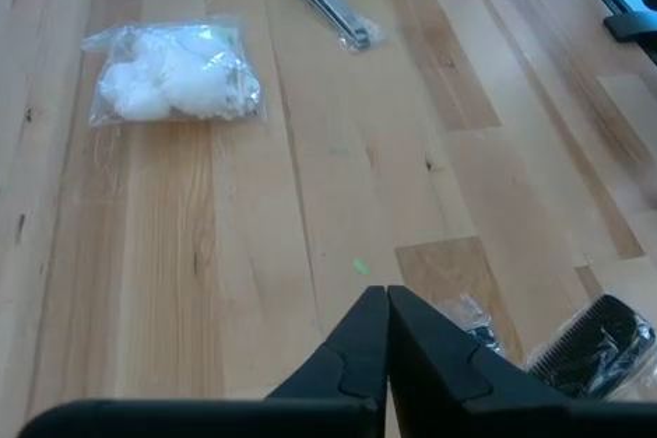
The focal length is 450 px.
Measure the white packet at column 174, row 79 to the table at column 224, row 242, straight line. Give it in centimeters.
About 9.5 centimeters
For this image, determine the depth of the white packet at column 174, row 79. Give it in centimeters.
About 24.4 centimeters
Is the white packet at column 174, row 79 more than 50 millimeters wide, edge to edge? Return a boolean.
True
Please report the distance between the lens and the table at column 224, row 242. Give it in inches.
About 8.9 inches
